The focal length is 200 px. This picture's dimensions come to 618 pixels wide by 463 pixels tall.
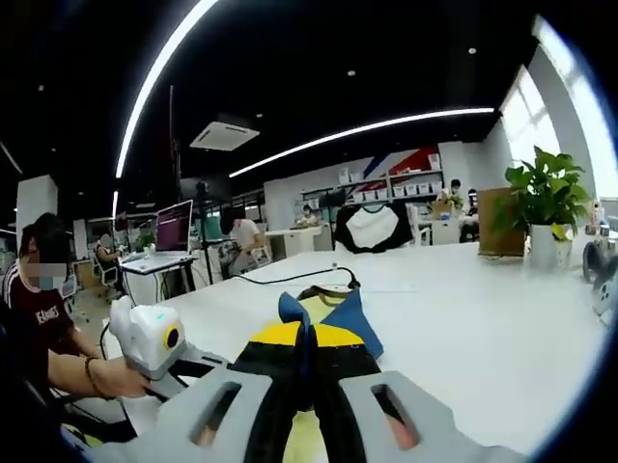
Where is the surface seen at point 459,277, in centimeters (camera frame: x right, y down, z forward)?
(43.4, 13.2, 45.0)

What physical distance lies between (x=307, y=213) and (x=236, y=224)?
102.05 inches

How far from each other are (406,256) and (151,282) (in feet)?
7.485

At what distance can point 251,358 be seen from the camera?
6.5 cm

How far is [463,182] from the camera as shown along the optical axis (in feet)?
12.011

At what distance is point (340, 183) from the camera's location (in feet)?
18.097

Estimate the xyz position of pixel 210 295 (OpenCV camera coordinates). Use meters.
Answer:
(-0.324, 0.218, 0.606)

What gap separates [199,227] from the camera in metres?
1.929

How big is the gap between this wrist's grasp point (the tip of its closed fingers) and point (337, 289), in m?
0.454

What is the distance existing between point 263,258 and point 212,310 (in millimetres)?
2186

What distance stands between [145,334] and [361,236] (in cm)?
113.9

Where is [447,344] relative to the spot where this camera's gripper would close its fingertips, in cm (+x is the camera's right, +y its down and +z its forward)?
(20.2, 11.8, 8.9)

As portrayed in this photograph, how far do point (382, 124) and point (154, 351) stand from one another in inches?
158.82

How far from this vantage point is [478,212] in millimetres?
585

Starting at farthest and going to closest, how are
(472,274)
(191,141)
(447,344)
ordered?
(191,141), (472,274), (447,344)

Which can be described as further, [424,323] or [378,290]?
[378,290]

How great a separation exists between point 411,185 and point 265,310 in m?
4.894

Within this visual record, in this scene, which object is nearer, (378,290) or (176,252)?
(378,290)

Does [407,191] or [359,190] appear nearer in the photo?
[407,191]

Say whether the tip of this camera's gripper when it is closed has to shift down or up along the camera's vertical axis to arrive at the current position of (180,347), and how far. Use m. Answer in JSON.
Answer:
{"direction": "down", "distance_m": 0.075}

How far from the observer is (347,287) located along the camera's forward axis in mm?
564

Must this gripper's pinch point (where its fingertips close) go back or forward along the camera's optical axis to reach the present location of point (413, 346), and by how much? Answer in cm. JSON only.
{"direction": "forward", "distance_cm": 11.6}

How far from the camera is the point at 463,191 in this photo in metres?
3.678

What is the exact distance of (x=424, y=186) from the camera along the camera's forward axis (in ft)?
13.758

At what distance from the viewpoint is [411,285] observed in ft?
1.623

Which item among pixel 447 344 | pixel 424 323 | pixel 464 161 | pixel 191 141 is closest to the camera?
pixel 447 344

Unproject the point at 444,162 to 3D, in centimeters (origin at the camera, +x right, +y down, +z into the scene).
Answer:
(335.6, -166.5, 392.2)
